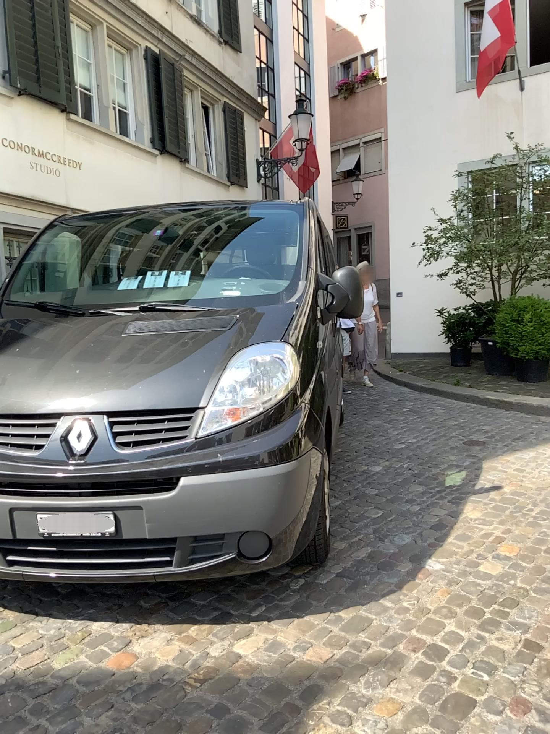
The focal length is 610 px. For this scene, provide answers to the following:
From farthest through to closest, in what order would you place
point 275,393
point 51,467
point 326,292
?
point 326,292
point 275,393
point 51,467

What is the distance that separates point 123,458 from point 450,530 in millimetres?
1884

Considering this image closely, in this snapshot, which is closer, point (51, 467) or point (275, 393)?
point (51, 467)

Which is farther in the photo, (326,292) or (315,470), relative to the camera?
(326,292)

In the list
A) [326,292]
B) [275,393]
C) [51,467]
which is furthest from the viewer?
[326,292]

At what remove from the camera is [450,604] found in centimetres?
254

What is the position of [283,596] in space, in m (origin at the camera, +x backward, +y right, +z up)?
(-2.66, 0.03, -1.01)

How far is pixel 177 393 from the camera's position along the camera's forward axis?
8.57ft

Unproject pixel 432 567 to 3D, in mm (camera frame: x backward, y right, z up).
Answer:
(-2879, 739, -957)

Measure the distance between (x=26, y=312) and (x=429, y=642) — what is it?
243 cm

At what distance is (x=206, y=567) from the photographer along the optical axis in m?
2.44

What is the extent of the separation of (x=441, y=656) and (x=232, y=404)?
122cm

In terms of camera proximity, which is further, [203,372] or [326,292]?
[326,292]

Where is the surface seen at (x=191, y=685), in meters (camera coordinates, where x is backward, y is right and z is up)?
(-2.08, -0.29, -1.09)

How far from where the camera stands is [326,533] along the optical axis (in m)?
3.00

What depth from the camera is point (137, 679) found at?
2.13 meters

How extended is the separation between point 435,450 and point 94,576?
3.09 metres

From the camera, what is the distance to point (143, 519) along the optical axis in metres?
2.31

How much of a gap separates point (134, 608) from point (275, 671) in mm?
777

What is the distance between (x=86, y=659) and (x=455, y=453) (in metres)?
3.26

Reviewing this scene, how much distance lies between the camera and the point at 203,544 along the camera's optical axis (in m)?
2.38

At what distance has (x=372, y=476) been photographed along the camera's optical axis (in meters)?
4.25

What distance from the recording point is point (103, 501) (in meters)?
2.40
